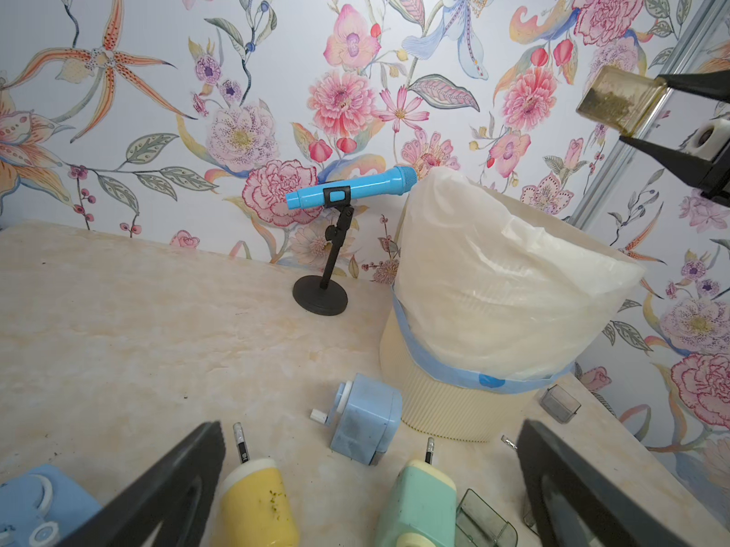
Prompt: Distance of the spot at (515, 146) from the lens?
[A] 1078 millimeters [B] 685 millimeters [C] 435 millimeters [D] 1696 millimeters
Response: B

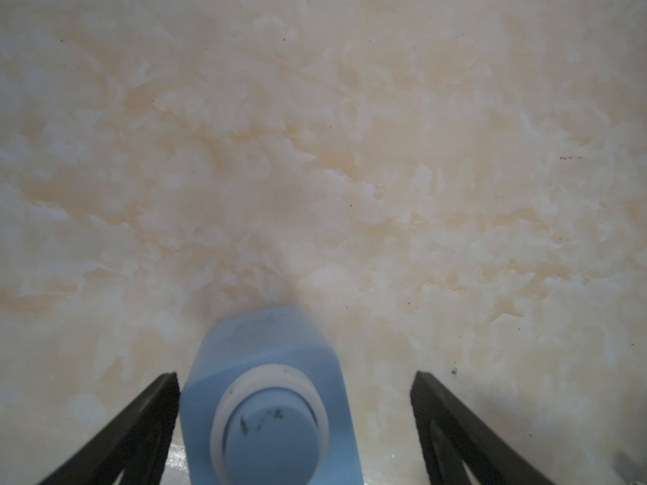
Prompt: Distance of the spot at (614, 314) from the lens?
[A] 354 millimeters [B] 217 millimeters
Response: B

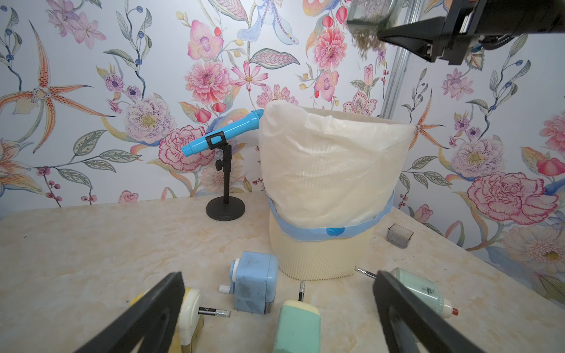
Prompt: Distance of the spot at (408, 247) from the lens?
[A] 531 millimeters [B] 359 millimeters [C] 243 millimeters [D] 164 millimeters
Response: A

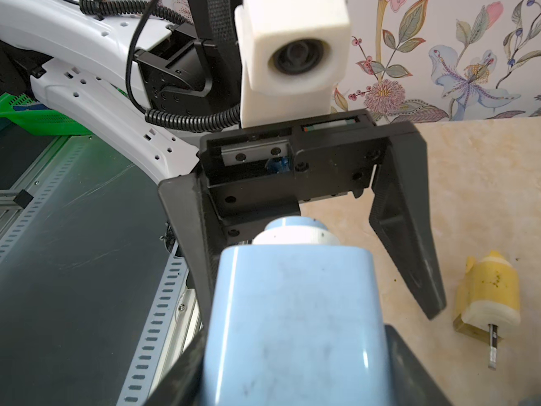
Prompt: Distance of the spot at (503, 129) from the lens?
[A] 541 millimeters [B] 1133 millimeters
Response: A

